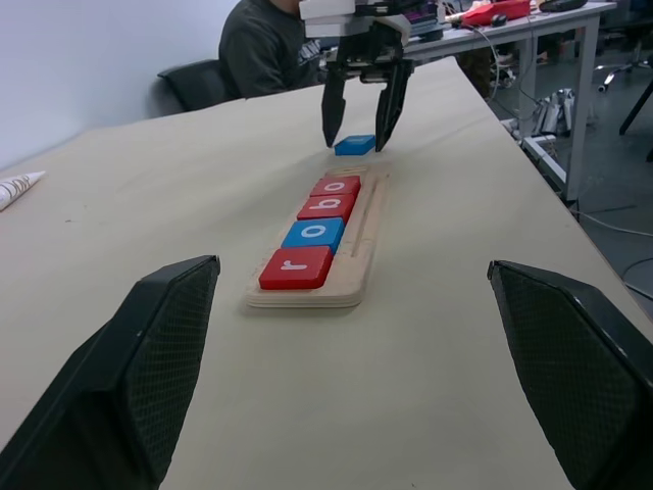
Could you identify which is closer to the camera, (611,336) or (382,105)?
(611,336)

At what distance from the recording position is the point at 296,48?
1.086m

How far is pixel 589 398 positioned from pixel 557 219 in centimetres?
18.0

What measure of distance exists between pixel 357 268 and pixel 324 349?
4.8cm

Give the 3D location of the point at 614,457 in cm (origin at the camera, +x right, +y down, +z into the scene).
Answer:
(4.4, 3.2, 6.0)

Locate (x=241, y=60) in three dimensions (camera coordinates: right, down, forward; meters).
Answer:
(-0.220, -0.487, 1.037)

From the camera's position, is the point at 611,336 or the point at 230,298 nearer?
the point at 611,336

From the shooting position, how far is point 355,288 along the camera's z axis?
7.41 inches

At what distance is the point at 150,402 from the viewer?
0.064 m

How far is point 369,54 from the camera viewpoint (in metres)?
0.324

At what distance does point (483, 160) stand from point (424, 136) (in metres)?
0.085

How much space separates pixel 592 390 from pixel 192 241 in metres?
0.261

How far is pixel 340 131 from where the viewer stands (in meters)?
0.440

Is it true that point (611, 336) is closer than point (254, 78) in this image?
Yes

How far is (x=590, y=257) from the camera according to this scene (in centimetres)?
18.8

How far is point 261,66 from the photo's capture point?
1033mm

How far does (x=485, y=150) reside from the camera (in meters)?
0.321

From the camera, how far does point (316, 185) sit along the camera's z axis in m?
0.299

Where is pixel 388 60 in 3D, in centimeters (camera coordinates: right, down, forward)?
(5.1, -15.3, 32.5)

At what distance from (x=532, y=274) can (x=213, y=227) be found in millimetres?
248

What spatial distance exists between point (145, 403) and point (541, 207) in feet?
0.771

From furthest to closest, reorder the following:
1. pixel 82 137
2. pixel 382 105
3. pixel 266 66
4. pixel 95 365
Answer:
pixel 266 66 > pixel 82 137 > pixel 382 105 > pixel 95 365

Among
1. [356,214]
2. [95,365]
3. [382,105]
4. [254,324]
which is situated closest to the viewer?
[95,365]
